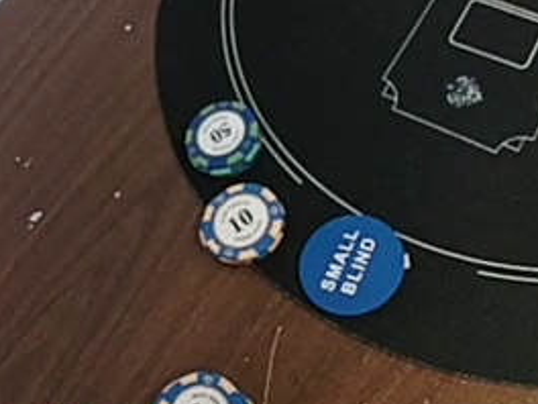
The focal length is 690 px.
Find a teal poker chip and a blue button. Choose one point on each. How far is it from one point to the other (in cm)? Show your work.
Teal poker chip: pixel (221, 139), depth: about 35.7 cm
Blue button: pixel (353, 260), depth: about 30.5 cm
Offset across the image: about 8.1 cm
Depth offset = 35.7 - 30.5 = 5.2 cm
Straight-line distance = sqrt(offset across the image^2 + depth offset^2) = sqrt(8.1^2 + 5.2^2) = 9.6 cm
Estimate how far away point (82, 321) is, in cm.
34.4
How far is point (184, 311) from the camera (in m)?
0.328
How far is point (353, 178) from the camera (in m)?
0.330
